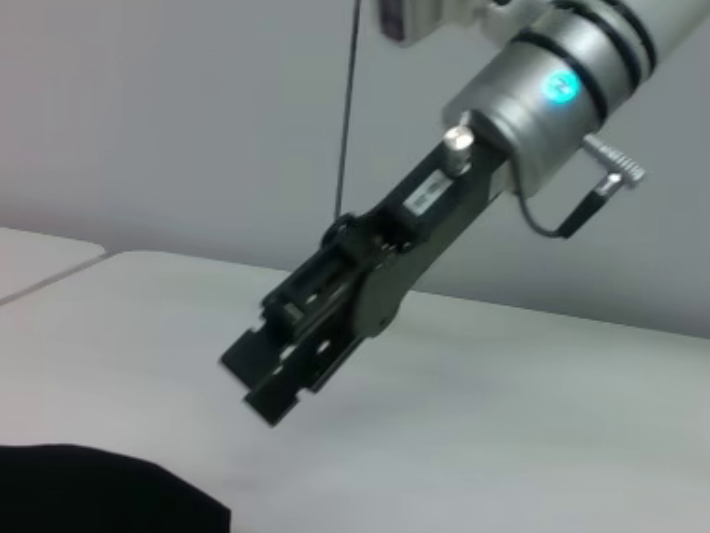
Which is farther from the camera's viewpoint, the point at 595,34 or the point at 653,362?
the point at 653,362

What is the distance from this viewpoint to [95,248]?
2.881ft

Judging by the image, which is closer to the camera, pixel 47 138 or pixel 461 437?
pixel 461 437

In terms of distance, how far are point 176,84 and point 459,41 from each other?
0.734 ft

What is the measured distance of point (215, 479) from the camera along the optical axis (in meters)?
0.510

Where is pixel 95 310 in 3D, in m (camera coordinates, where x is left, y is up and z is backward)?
(0.165, -0.028, -0.734)

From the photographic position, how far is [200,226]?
0.911 m

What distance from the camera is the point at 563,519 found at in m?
0.504

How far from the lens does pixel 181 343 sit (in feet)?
2.261

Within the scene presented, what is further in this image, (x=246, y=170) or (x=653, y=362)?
(x=246, y=170)

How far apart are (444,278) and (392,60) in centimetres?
17.1

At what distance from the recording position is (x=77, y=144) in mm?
914

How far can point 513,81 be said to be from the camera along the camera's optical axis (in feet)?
1.626

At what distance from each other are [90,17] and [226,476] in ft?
1.611

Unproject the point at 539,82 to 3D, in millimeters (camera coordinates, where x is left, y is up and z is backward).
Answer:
(-81, 81, -495)

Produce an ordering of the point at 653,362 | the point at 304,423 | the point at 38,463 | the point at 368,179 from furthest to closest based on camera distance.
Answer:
1. the point at 368,179
2. the point at 653,362
3. the point at 304,423
4. the point at 38,463

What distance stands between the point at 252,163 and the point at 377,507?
0.442 metres

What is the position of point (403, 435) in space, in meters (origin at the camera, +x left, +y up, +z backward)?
(-0.025, -0.086, -0.581)

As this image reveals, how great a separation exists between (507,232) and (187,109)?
0.267 m

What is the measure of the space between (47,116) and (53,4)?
88 mm

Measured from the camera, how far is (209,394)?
611 millimetres

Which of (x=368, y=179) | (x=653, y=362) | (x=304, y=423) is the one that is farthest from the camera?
(x=368, y=179)

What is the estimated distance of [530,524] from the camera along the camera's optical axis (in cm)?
49.7
